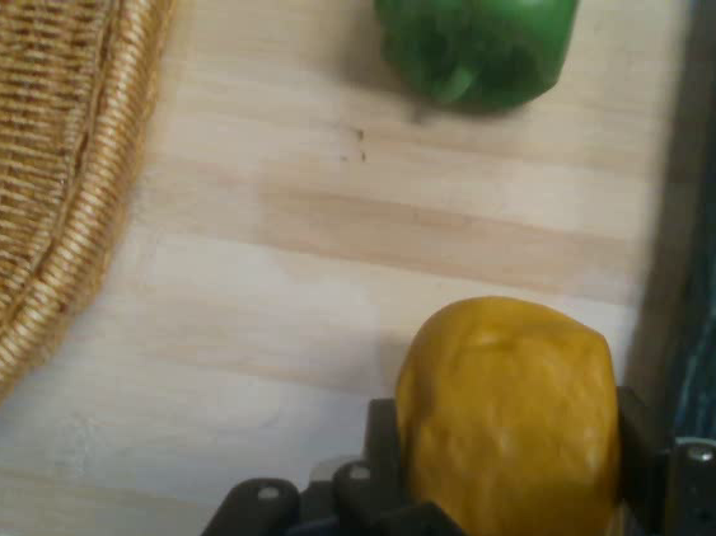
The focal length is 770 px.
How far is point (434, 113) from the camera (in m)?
0.288
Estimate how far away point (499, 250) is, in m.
0.281
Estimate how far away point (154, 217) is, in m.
0.288
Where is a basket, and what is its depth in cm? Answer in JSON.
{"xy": [52, 75], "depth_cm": 28.9}
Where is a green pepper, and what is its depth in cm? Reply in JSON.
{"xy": [475, 53], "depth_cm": 25.5}
